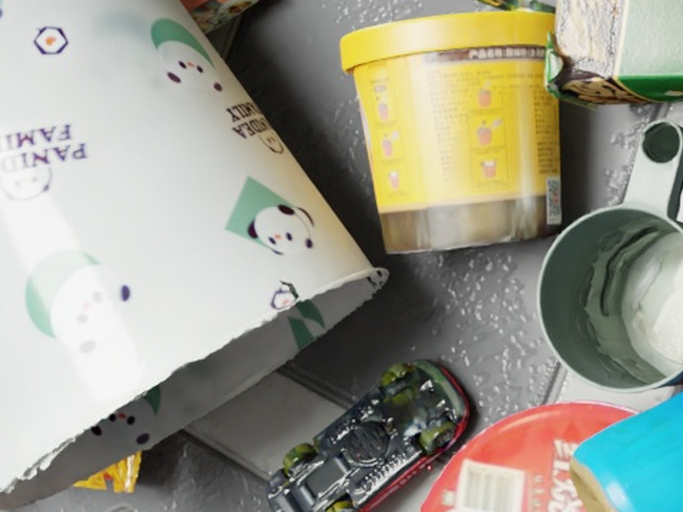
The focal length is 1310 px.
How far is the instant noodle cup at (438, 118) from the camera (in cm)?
68.4
